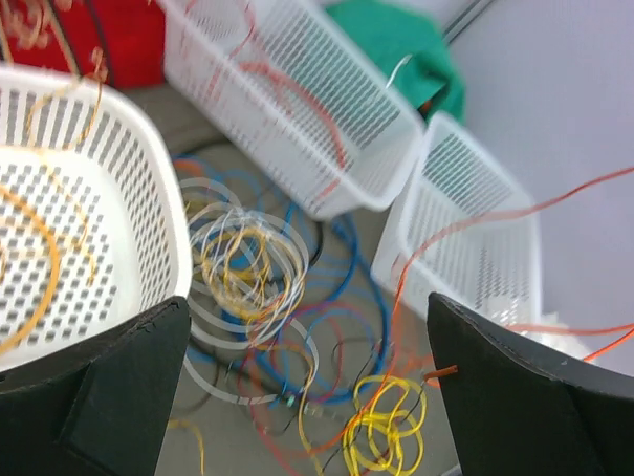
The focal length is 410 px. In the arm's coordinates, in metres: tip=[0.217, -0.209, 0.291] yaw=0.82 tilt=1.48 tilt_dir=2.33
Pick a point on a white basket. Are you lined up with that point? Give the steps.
White basket: at (216, 60)
Where the gripper would land if it went straight down: (131, 426)
Gap right in the image ≈ -0.023 m, ignoring height (the point only appears right of the landing spot because of the viewpoint)
Gap up in the image ≈ 0.330 m
Image right, in the arm's axes = (cos(yaw), sin(yaw)) = (cos(0.82), sin(0.82)) = (0.682, 0.731)
Image up, in the arm's axes = (-sin(yaw), cos(yaw)) = (-0.731, 0.682)
Move = gap right × image right + gap up × image up = -0.023 × (0.682, 0.731) + 0.330 × (-0.731, 0.682) = (-0.257, 0.208) m
Target = tip + move = (0.217, -0.209) + (-0.257, 0.208) = (-0.040, -0.001) m
Length of the move = √((-0.257)² + 0.208²) = 0.331 m
Lined up (within 0.02 m)? 0.331 ≥ 0.02, so no
